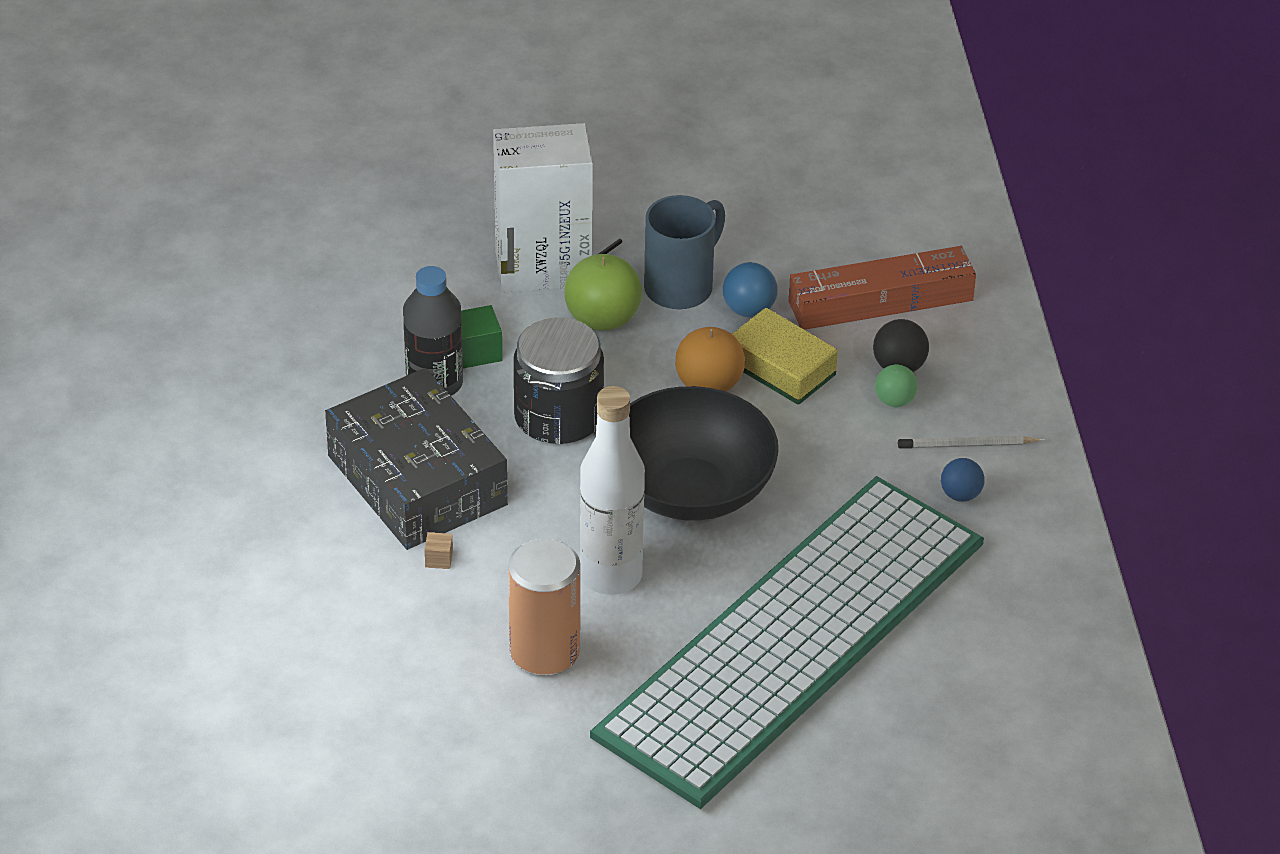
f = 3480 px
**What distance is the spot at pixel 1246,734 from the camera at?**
approximately 13.4 ft

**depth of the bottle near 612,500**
approximately 10.6 ft

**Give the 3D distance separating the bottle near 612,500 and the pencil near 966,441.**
approximately 1.4 ft

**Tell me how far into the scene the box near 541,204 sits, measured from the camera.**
approximately 11.6 ft

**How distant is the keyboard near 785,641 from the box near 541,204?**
approximately 1.9 ft

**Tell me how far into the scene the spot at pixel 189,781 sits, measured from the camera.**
approximately 10.3 ft

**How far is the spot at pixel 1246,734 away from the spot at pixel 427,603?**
approximately 4.0 ft

